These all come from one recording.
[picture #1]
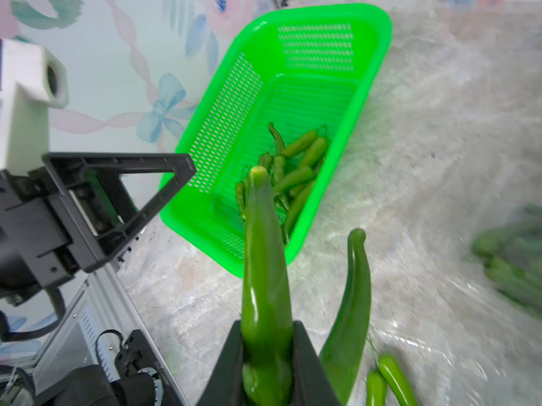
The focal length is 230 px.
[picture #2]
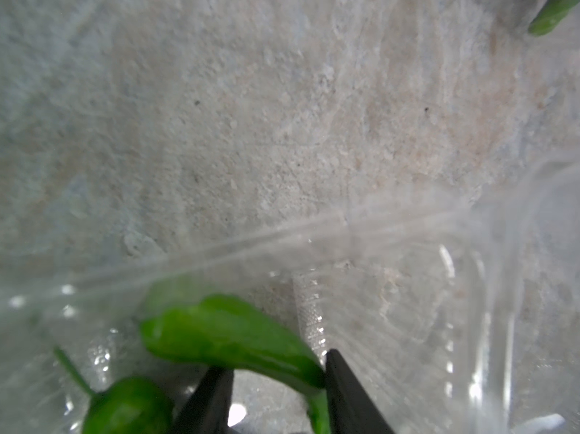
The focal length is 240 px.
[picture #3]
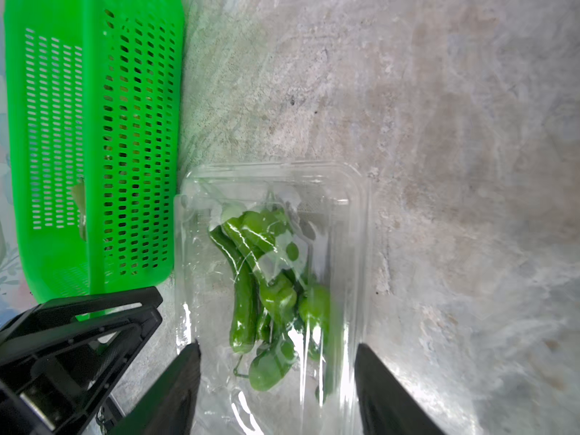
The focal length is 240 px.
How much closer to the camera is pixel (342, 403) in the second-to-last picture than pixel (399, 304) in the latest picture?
0.093 meters.
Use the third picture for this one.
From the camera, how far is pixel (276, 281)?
0.155 meters.
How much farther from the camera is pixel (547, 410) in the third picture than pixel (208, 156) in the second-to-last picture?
0.045 meters.
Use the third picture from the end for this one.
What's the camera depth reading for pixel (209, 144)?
0.412 meters.
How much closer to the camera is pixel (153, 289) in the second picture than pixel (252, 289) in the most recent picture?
0.088 meters.
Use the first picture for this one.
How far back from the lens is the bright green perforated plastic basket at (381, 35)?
0.286 meters.
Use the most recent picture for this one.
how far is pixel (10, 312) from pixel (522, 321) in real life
0.723 meters.
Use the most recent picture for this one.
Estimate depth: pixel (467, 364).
0.145 meters.
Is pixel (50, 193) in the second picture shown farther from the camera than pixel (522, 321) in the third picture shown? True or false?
False.
